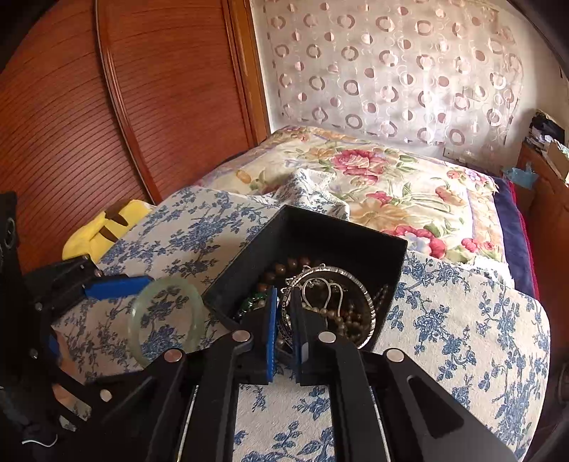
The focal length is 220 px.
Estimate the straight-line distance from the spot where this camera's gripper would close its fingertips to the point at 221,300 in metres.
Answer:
0.073

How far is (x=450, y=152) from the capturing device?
4.441 feet

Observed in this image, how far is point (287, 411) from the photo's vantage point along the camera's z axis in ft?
0.445

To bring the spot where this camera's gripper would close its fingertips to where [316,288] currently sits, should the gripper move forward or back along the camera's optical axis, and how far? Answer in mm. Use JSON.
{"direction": "forward", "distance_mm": 67}

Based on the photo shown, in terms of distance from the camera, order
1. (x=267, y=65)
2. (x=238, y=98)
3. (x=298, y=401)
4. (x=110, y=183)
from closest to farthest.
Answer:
(x=298, y=401), (x=110, y=183), (x=238, y=98), (x=267, y=65)

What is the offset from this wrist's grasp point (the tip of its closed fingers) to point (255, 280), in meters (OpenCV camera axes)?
(-0.028, 0.003, 0.081)

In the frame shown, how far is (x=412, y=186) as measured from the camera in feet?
2.624

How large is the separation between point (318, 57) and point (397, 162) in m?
1.309

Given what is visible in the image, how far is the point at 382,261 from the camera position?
0.604ft

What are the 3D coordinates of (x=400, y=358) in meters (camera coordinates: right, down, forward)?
(0.043, 0.043, 0.063)

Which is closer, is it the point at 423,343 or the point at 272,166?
the point at 423,343

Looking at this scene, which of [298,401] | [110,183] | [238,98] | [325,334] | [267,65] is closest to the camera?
[325,334]

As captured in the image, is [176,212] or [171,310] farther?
[176,212]

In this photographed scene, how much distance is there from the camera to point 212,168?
108.2cm

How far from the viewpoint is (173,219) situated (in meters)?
0.342

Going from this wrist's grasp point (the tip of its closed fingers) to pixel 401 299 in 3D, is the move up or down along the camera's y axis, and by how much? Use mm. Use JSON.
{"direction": "down", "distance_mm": 22}

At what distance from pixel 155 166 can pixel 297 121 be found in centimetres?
161.8

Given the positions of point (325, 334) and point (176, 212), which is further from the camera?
point (176, 212)

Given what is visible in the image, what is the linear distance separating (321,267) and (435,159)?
1.183 m

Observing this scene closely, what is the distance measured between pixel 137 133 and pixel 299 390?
955mm

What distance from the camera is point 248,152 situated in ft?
3.586

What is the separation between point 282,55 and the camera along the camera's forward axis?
1.500 meters

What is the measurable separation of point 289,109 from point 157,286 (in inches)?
87.37

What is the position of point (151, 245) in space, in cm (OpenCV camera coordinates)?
(-20.9, 0.9, 30.3)

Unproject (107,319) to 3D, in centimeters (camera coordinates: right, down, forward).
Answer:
(-23.6, 10.7, 21.0)

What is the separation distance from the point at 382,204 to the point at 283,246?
0.601 metres

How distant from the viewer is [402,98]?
1.306m
